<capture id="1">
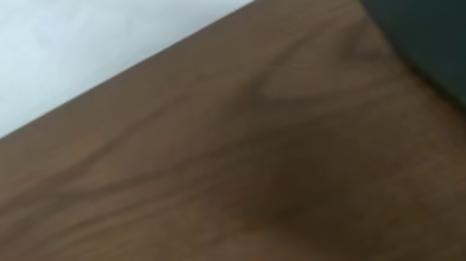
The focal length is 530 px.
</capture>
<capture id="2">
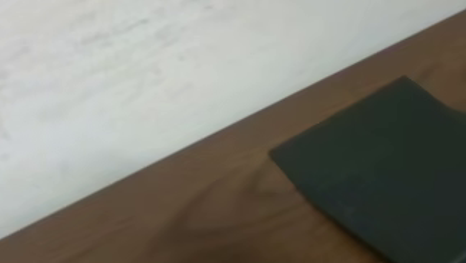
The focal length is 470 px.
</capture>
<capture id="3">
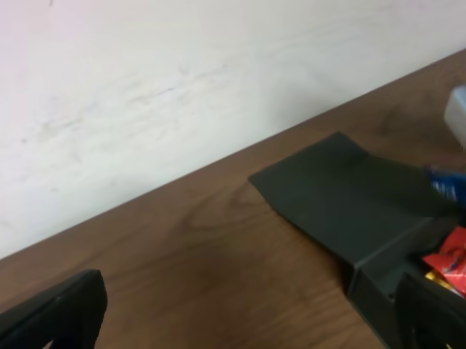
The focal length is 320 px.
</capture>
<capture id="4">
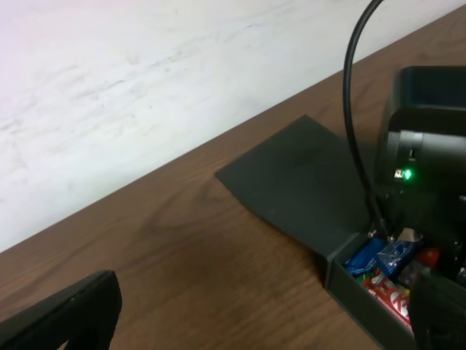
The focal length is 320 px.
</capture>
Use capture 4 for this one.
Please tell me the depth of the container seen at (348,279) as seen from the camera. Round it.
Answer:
31 centimeters
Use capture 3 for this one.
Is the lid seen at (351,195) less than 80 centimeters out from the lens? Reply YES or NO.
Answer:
YES
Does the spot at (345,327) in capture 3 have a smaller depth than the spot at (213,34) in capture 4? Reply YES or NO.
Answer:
YES
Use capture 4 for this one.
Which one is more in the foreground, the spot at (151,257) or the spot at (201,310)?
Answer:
the spot at (201,310)
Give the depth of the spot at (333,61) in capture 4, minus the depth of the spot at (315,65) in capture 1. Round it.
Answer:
17 centimeters
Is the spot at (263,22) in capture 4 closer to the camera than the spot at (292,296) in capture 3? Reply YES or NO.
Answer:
NO
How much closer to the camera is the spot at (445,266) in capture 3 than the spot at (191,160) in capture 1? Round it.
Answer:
10 centimeters
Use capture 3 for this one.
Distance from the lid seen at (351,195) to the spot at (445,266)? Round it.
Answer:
14 centimeters
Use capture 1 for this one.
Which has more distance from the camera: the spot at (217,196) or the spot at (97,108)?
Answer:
the spot at (97,108)
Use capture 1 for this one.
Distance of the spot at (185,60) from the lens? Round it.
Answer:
50 centimeters
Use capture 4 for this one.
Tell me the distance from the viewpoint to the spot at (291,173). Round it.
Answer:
47 centimeters
